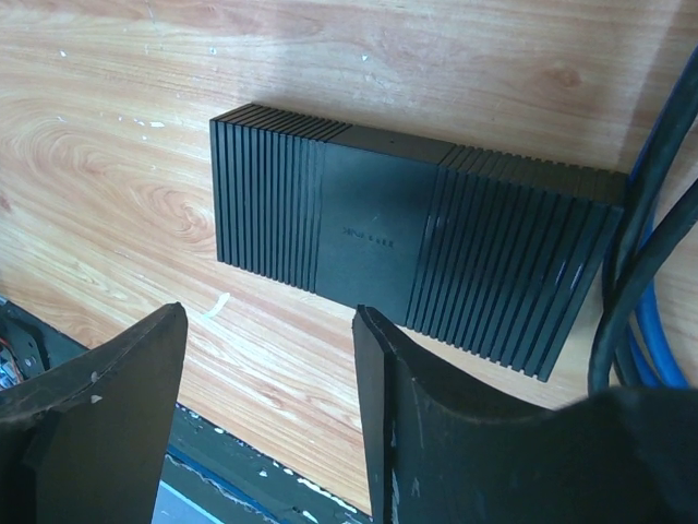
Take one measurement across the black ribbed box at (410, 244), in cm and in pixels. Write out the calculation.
True size: about 13.6 cm
Opposite edges: (215, 207), (593, 279)
Size in the image = sqrt((593 - 215)^2 + (279 - 207)^2) = 385 px
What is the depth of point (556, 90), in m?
0.140
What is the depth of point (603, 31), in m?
0.128
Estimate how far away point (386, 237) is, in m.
0.163
